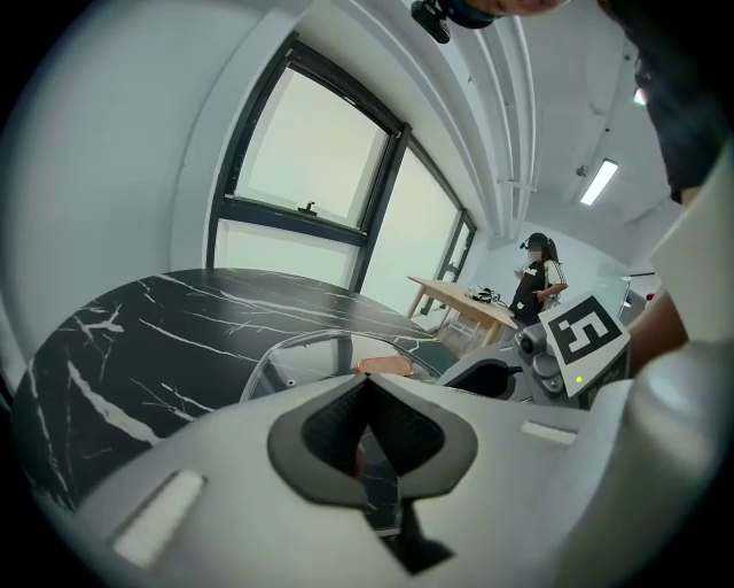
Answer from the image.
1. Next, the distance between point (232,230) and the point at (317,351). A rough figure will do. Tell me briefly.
They're about 30 inches apart.
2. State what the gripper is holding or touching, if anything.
Possibly a clear object; contact is unclear.
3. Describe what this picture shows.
A fisheye view from a gripper shows a black marbled table with a clear object on it beside large windows, with a wooden table and a person in a black cap in the background.
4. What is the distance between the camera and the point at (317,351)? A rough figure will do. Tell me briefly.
Depth: 11 inches.
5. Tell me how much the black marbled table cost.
Can't tell from the photo.
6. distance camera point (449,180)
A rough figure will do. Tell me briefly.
I'd say 61 inches.
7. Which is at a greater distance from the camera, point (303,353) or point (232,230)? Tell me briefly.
That's point (232,230).
